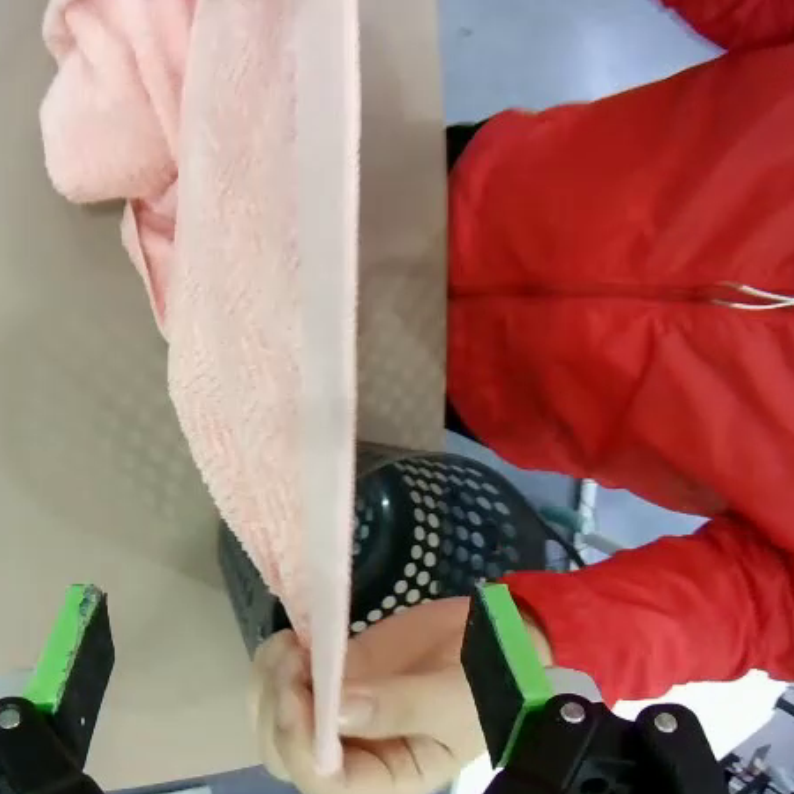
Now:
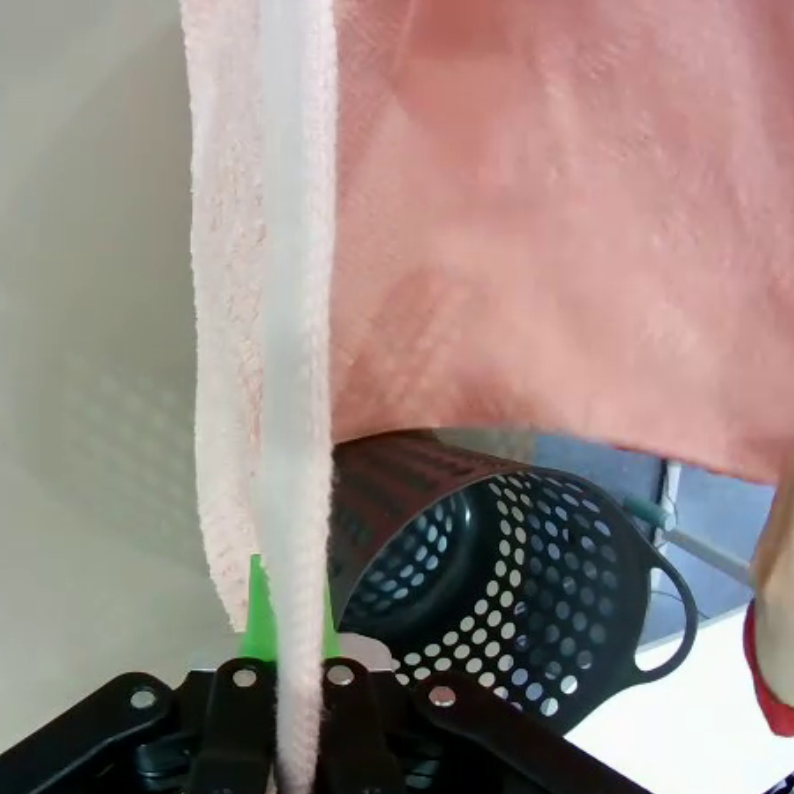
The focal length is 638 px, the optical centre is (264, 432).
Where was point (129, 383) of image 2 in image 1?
[89, 391]
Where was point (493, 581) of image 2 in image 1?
[410, 563]
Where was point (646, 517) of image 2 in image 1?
[566, 523]
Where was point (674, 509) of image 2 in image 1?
[593, 514]
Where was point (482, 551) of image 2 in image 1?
[399, 537]
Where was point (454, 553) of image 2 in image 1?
[375, 540]
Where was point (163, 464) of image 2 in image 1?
[117, 464]
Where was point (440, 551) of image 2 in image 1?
[363, 542]
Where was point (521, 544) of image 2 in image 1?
[434, 529]
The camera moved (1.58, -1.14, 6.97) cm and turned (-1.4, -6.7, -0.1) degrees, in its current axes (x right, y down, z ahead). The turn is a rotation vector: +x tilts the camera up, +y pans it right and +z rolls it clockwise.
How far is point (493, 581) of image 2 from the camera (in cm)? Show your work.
Same point in image 1: (410, 563)
Lens distortion: too large to triangulate
Depth by eye ≈ 55.6 cm
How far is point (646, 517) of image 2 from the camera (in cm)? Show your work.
Same point in image 1: (566, 523)
Lens distortion: too large to triangulate
Depth by eye ≈ 169.3 cm
